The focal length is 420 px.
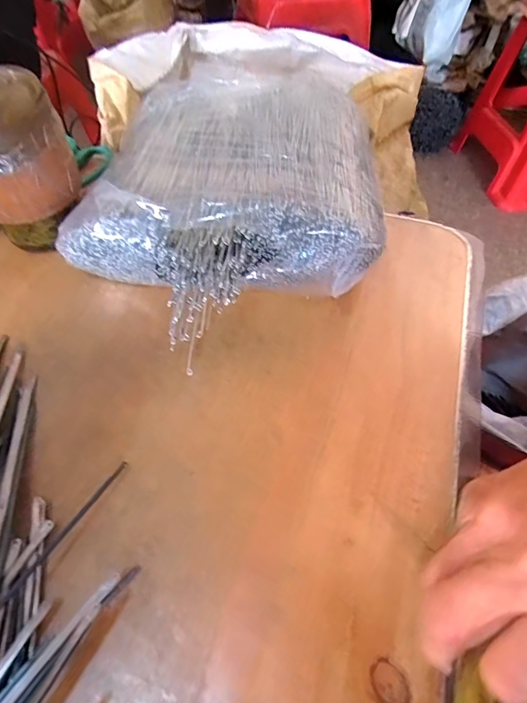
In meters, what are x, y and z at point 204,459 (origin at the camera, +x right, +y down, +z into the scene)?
(-0.037, 0.067, 0.257)

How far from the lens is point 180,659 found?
0.204 meters

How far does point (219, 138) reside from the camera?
0.328 m

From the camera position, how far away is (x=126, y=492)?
247 mm

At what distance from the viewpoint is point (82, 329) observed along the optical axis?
0.311 metres

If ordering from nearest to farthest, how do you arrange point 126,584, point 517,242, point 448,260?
point 126,584
point 448,260
point 517,242

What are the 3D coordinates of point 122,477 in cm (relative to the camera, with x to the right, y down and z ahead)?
(-8.5, 7.6, 25.1)

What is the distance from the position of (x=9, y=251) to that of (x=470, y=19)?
6.388ft

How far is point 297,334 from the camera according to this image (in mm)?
303

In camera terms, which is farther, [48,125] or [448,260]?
[448,260]

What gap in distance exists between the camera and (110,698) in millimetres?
196

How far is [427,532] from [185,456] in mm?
148

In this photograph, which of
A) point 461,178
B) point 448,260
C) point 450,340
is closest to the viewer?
point 450,340

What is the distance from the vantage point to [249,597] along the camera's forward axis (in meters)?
0.220

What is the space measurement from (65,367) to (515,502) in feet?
0.908

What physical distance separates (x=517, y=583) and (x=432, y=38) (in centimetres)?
185.8

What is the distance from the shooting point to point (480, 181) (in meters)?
1.453

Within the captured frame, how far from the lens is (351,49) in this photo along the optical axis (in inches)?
16.50

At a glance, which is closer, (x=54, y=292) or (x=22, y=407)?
(x=22, y=407)

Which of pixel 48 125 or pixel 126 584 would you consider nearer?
pixel 126 584

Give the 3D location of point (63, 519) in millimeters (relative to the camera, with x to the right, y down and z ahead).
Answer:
(-114, 95, 235)

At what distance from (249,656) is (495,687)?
11.4 cm
